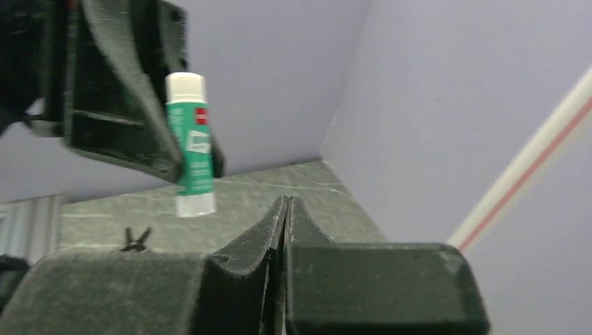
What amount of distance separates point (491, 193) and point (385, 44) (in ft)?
1.735

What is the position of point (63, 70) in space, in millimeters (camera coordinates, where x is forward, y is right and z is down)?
(175, -139, -56)

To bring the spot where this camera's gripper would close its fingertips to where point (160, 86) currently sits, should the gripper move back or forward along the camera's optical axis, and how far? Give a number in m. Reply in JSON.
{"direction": "forward", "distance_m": 0.036}

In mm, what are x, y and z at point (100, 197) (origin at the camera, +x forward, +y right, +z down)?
(730, -488, 76)

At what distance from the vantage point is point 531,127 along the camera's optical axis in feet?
1.573

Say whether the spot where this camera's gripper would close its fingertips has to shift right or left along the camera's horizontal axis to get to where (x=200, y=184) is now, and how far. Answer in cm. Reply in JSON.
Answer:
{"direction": "left", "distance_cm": 4.7}

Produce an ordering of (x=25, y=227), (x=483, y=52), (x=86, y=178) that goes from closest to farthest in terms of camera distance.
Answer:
(x=483, y=52) → (x=25, y=227) → (x=86, y=178)

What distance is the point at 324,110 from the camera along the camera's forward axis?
911 millimetres

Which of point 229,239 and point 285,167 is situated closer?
point 229,239

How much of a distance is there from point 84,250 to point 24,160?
22.1 centimetres

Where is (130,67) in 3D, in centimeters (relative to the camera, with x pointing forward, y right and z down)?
(16.4, -9.3, -5.4)

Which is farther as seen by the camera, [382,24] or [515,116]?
[382,24]

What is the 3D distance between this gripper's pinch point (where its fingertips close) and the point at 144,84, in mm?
102

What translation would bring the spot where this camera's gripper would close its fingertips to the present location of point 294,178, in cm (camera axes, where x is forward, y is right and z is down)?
(75.4, -1.6, 1.8)

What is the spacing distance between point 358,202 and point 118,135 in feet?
2.511

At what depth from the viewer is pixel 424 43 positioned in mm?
632

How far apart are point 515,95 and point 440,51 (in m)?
0.175

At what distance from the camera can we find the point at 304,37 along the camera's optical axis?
726mm

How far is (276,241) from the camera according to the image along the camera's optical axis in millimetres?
89

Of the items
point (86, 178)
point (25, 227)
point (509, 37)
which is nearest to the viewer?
point (509, 37)

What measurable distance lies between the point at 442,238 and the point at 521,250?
158 mm

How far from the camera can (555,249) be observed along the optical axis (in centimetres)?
47.4

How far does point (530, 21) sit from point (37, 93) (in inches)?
24.82

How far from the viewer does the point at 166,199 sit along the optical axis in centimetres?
74.7

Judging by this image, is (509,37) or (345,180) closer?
(509,37)

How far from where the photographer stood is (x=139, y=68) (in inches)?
6.65

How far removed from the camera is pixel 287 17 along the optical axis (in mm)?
673
